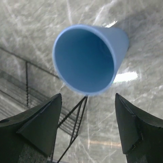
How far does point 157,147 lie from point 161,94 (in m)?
0.24

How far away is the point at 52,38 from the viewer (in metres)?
0.33

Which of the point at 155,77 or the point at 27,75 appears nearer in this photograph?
the point at 155,77

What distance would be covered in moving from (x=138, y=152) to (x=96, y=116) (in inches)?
12.07

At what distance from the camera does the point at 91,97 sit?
0.35 metres

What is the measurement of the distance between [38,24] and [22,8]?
2.19 inches

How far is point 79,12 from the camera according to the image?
26.7 centimetres

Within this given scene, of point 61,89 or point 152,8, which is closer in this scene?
point 152,8

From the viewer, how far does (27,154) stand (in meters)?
0.08

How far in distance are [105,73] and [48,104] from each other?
0.13 metres

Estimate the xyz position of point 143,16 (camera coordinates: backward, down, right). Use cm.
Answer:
(-21.4, -10.9, 10.4)

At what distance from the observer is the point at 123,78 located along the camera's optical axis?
28.0cm

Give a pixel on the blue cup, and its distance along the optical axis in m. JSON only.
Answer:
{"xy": [86, 57], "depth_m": 0.227}

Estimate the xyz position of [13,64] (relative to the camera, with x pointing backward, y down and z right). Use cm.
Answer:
(-45.5, -5.6, -22.3)

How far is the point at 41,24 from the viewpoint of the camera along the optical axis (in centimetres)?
32.8

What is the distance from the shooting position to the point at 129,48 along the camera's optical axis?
9.72 inches

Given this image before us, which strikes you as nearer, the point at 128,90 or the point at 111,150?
the point at 128,90

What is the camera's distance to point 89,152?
458mm
